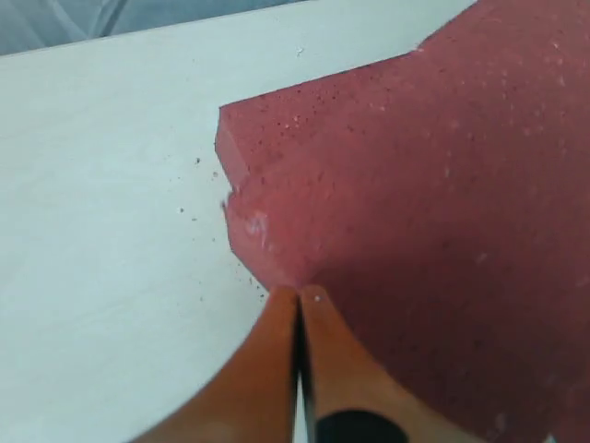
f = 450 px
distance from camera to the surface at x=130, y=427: 8.2 inches
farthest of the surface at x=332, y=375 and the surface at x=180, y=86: The surface at x=180, y=86
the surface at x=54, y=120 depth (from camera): 9.6 inches
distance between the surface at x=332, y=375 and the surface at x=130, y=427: 6.7 inches
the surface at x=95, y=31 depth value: 11.2 inches
